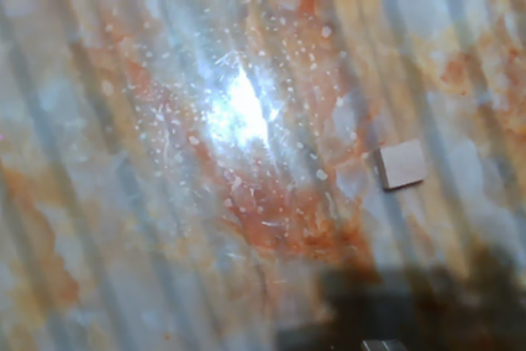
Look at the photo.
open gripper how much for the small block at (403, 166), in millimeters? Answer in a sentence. To fit around the small block at (403, 166), the fingers should spread 31 mm.
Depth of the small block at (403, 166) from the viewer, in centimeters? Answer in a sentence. The small block at (403, 166) sits 39.6 cm from the camera.
